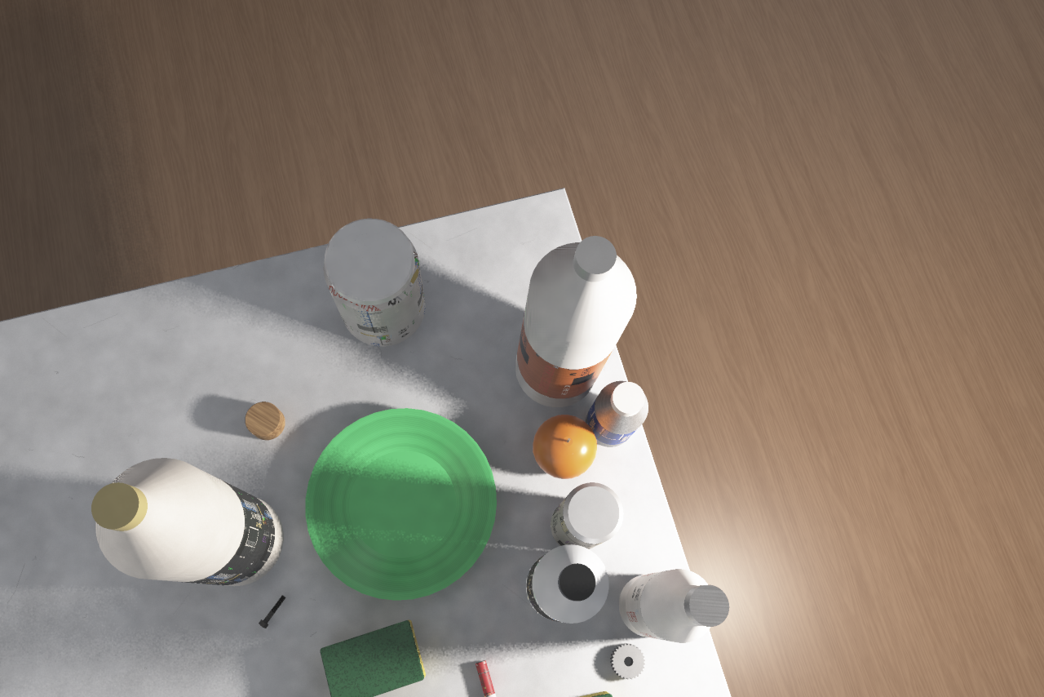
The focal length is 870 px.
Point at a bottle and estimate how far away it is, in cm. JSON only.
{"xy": [617, 413], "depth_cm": 80.9}
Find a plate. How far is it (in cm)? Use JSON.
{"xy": [400, 503], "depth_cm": 87.5}
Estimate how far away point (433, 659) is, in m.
0.839
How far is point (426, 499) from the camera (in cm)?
87.8
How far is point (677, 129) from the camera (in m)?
1.740
